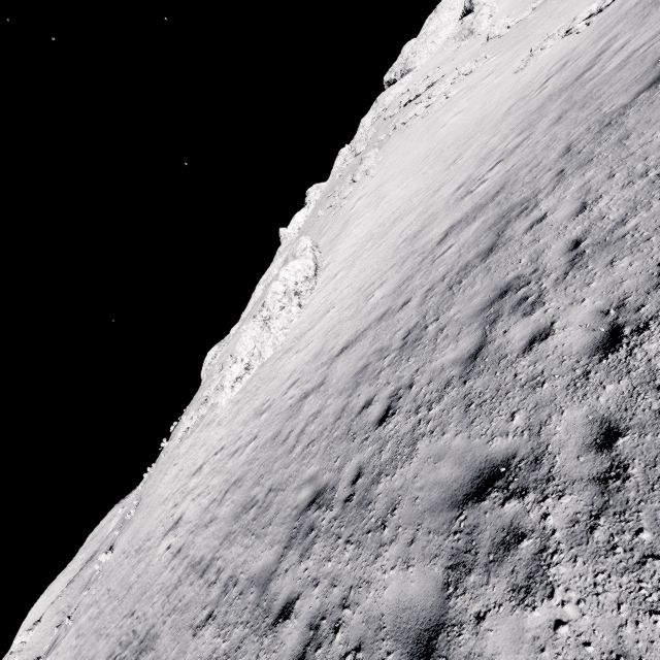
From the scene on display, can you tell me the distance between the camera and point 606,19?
16.4m

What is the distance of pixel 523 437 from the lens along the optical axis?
396cm

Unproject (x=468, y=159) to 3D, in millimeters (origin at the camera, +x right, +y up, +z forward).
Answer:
(7178, 8833, 17078)

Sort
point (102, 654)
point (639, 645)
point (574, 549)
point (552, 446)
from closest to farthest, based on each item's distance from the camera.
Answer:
point (639, 645) < point (574, 549) < point (552, 446) < point (102, 654)

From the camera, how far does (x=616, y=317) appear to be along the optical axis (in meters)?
4.14

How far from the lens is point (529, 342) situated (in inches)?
199

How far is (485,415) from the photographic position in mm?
4719

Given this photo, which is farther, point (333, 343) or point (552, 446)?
point (333, 343)

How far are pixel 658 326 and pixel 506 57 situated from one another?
103ft

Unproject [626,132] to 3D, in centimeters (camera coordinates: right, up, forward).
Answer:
(675, 449, 751)

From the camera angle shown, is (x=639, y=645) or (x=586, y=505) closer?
(x=639, y=645)

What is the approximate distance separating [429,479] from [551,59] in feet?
81.5

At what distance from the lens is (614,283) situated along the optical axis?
15.0 ft

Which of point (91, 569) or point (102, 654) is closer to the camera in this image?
point (102, 654)

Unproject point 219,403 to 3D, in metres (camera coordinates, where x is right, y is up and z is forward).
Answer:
(-7.35, -4.89, 21.88)

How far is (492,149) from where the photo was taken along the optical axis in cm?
1556

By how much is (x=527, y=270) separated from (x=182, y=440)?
83.6 ft

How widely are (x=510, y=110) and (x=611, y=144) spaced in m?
12.6

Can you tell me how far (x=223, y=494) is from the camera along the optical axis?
12492 mm

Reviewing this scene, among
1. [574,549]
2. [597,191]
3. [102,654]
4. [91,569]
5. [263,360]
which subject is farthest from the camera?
[91,569]

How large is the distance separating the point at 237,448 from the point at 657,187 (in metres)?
15.5

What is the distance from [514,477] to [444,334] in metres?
4.03

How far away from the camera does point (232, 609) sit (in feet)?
21.9
